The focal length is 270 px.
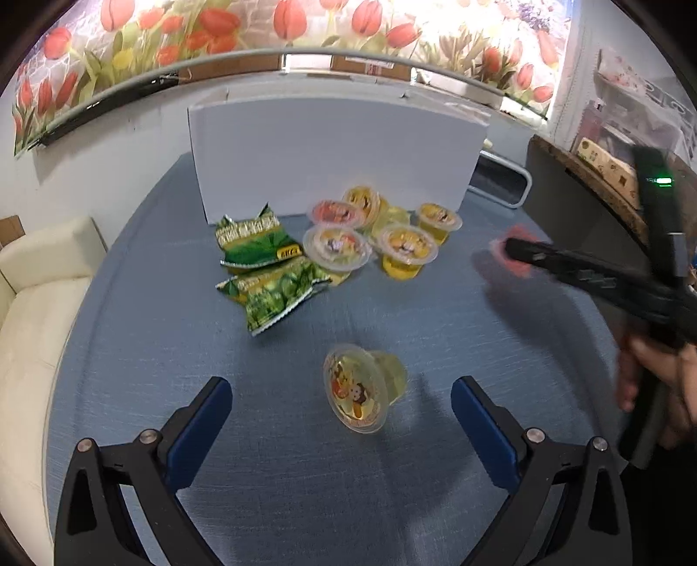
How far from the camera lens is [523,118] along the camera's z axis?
52.4 centimetres

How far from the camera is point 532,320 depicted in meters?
0.201

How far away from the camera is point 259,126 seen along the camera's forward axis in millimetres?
174

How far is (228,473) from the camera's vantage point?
0.364 ft

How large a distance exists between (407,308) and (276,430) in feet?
0.407

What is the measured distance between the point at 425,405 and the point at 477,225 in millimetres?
238

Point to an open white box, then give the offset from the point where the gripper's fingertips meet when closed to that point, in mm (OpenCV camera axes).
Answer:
(330, 147), offset (-11, -168, 74)

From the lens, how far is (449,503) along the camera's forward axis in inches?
4.32

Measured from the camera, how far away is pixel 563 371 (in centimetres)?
16.9

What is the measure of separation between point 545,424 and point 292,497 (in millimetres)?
178

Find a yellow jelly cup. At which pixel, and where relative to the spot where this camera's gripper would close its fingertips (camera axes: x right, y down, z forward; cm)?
(359, 387), offset (0.7, 0.6, -0.7)

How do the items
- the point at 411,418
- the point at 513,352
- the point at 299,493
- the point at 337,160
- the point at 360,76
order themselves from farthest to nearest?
the point at 360,76
the point at 337,160
the point at 513,352
the point at 411,418
the point at 299,493

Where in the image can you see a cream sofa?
(39, 304)

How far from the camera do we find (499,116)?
1.542ft

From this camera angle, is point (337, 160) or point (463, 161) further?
point (463, 161)

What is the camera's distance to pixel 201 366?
0.483 ft

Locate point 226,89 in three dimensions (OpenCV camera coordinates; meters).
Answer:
(-0.166, -0.300, 0.262)

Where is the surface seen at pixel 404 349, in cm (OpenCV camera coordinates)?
(4.0, 3.2, 17.2)

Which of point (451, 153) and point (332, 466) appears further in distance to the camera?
point (451, 153)

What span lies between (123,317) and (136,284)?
0.034m
